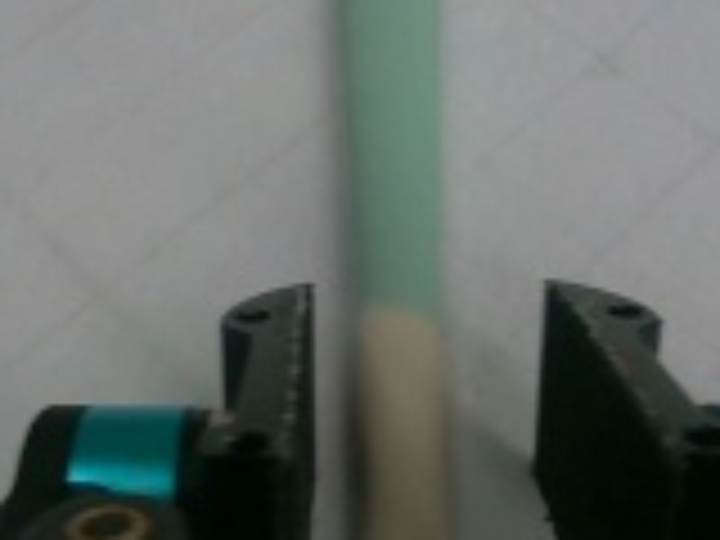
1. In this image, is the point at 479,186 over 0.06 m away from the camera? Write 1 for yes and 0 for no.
1
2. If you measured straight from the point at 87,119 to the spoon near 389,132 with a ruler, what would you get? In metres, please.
~0.041 m
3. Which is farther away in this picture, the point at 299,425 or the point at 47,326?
the point at 47,326
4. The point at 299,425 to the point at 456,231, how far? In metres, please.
~0.054 m
